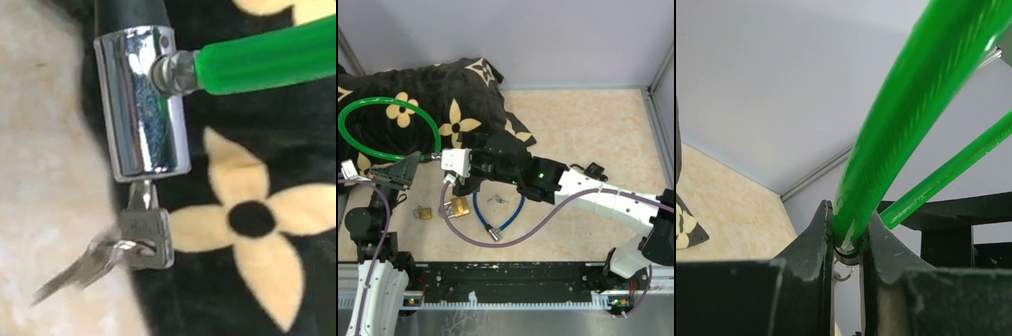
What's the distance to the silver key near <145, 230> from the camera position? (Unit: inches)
around 6.0 inches
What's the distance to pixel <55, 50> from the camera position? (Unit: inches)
around 20.6 inches
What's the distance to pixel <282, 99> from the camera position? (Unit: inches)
around 16.4 inches
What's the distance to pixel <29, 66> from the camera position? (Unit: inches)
around 19.7 inches
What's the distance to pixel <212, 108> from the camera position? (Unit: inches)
around 16.9 inches
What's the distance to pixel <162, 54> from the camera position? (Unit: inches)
around 6.0 inches
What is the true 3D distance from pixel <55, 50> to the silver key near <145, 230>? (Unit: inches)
around 15.9 inches
